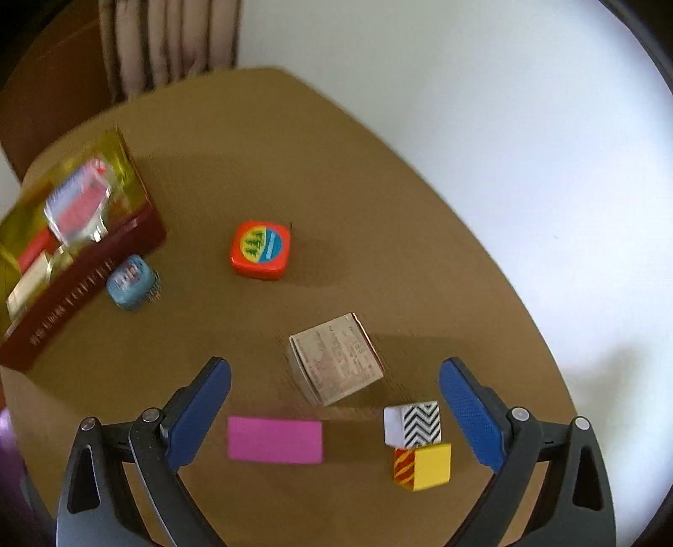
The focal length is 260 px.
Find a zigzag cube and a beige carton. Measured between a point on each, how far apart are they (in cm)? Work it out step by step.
Zigzag cube: at (414, 423), depth ~ 15.2 cm
Beige carton: at (337, 358), depth ~ 14.5 cm
Gap across the image ~ 7.4 cm
Depth gap = 15.2 - 14.5 = 0.7 cm
Distance = sqrt(gap across the image**2 + depth gap**2) = sqrt(7.4**2 + 0.7**2) = 7.4 cm
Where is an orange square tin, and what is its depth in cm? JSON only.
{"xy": [261, 250], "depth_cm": 19.7}
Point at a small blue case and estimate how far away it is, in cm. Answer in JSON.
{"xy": [131, 282], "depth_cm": 15.5}
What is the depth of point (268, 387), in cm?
17.0
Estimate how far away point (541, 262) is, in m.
0.210
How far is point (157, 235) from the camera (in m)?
0.184
